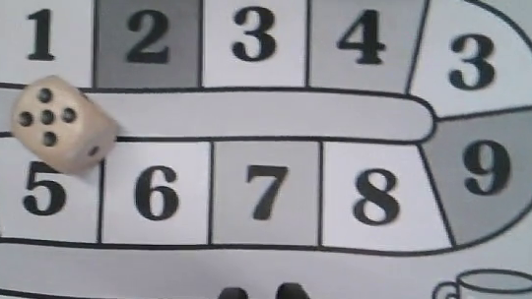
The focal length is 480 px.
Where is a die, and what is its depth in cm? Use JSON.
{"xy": [58, 122], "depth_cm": 18.0}
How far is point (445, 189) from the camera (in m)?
0.20
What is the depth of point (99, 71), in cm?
21.1
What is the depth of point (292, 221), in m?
0.20
